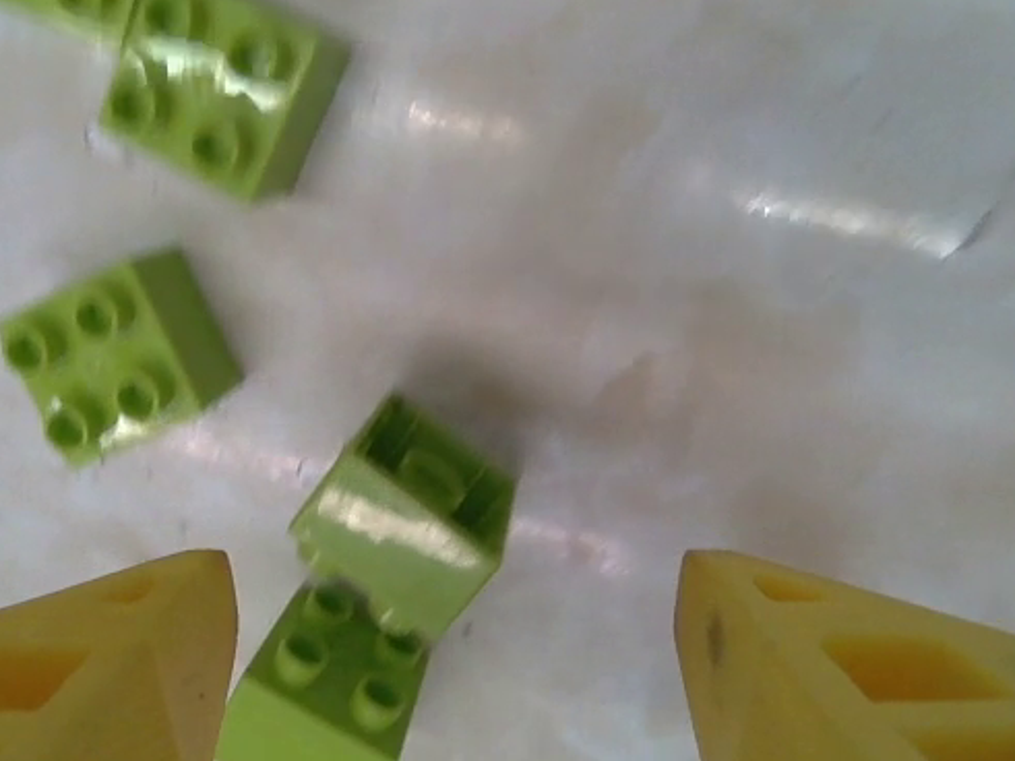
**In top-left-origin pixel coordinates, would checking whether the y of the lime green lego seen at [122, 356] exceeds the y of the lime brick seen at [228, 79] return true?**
yes

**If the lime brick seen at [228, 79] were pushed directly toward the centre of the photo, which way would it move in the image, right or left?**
right

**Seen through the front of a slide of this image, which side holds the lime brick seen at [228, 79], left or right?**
left

